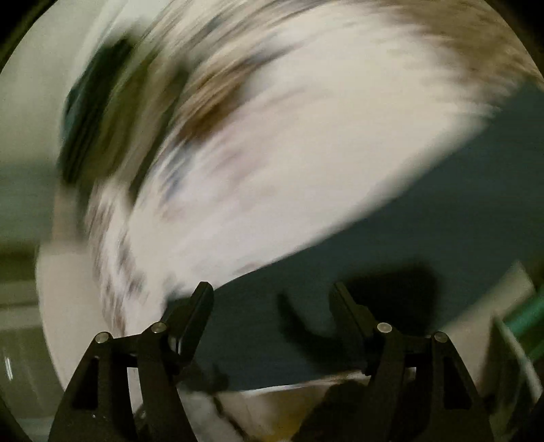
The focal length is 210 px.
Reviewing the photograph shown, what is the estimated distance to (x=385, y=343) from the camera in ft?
0.193

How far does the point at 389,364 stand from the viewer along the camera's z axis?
0.049 m

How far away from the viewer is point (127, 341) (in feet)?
0.200

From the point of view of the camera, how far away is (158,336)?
63 mm

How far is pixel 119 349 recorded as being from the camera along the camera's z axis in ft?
0.182

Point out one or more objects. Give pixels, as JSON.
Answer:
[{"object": "bedspread", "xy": [306, 136]}, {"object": "jeans", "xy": [408, 217]}]

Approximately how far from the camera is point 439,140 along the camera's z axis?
73 mm

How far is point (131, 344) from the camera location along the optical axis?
6.0cm
